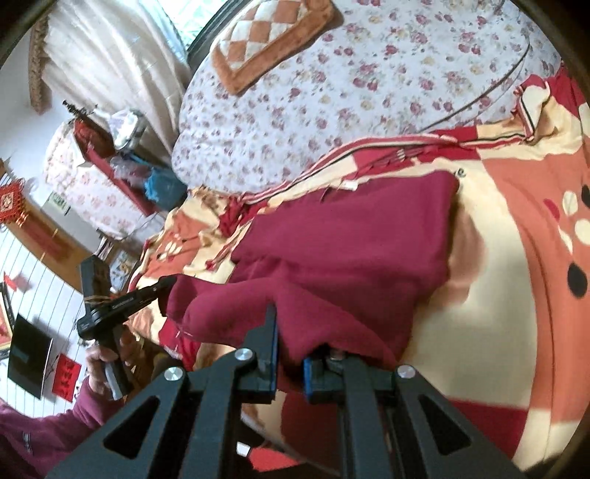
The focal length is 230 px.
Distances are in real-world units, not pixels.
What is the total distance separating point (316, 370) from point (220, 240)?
0.62 metres

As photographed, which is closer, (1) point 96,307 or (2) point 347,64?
(1) point 96,307

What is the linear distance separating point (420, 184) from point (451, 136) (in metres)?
0.18

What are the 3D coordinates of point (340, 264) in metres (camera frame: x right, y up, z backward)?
(0.063, -0.015, -0.254)

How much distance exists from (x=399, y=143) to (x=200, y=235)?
56.9 cm

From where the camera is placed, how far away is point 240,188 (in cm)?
71.3

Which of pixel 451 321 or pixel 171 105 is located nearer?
pixel 451 321

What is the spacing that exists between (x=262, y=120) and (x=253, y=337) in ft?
2.00

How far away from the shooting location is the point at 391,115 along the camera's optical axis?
347mm

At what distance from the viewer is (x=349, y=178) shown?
1.428 ft

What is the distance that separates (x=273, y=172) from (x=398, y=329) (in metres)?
0.53

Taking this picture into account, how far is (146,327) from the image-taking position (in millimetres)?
568

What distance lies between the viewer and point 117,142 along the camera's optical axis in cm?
92.9

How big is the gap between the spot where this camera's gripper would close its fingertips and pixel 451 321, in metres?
0.15

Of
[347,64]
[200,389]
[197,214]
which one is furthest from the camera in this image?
[197,214]

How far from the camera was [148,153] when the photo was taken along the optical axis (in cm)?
119.4

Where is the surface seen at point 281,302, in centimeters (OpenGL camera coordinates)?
(-0.2, -2.6, -11.4)

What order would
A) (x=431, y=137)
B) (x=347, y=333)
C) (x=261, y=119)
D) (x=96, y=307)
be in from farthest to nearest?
1. (x=261, y=119)
2. (x=431, y=137)
3. (x=96, y=307)
4. (x=347, y=333)

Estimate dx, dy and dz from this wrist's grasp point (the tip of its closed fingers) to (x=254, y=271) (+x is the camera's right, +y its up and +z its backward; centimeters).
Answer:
(-5.1, 0.3, -23.7)

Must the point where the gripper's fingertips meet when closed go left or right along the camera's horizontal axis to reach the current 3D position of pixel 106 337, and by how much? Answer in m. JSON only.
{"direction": "left", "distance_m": 0.263}

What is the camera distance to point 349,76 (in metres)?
0.35

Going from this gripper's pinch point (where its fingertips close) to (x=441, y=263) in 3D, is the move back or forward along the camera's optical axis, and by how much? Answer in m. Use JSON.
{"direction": "forward", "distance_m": 0.044}

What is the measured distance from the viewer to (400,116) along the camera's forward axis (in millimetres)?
336

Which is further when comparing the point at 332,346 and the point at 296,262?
the point at 296,262

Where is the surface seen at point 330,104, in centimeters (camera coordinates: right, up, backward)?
(10.1, 32.4, -41.3)

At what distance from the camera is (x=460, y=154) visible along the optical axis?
26.5cm

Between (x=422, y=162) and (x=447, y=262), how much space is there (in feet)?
0.74
